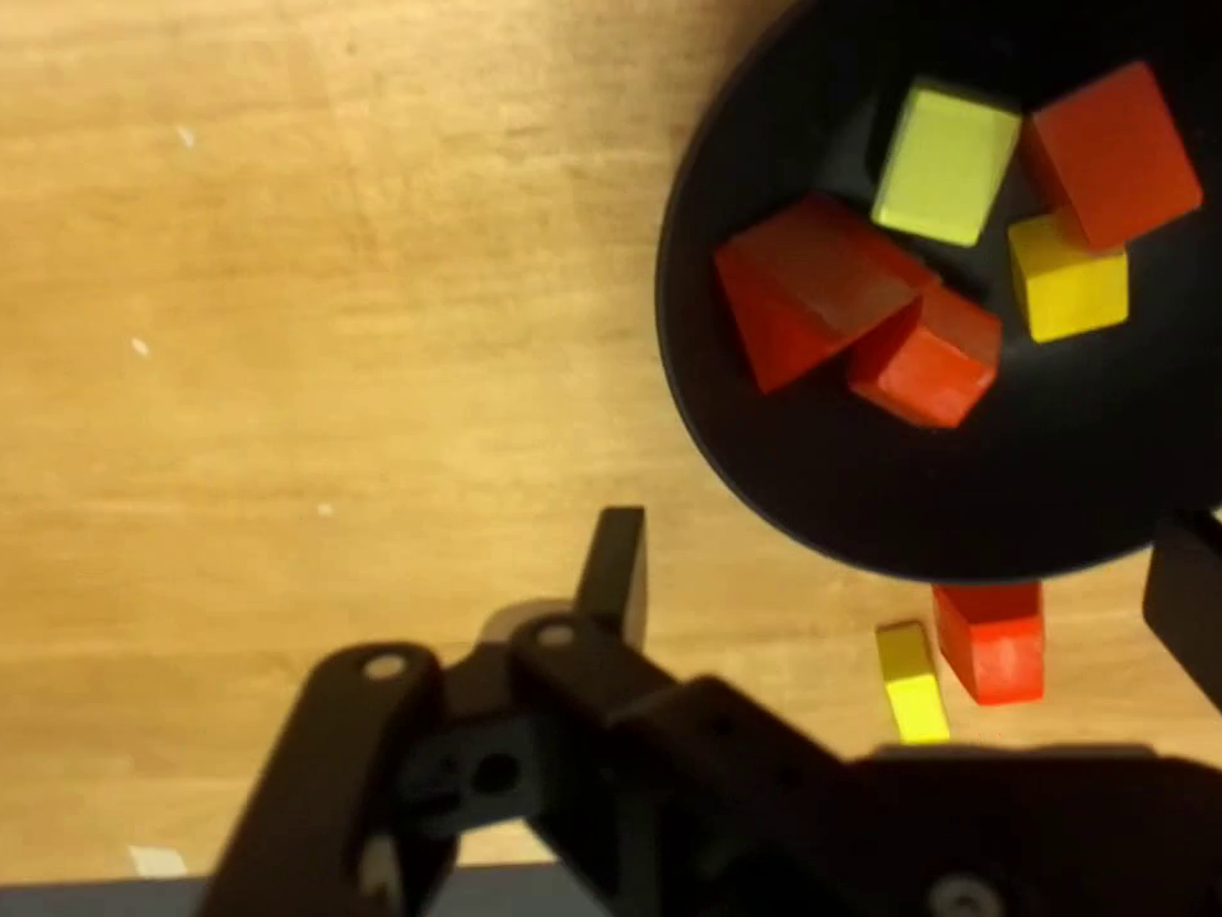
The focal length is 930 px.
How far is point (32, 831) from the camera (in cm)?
42.8
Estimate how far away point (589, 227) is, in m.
0.27
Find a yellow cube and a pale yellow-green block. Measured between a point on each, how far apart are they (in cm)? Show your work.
Yellow cube: pixel (1071, 288), depth ≈ 25.2 cm
Pale yellow-green block: pixel (948, 166), depth ≈ 23.0 cm
Gap across the image ≈ 4.6 cm
Depth gap = 25.2 - 23.0 = 2.2 cm
Total distance = sqrt(gap across the image^2 + depth gap^2) = sqrt(4.6^2 + 2.2^2) = 5.1 cm
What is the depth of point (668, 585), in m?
0.35
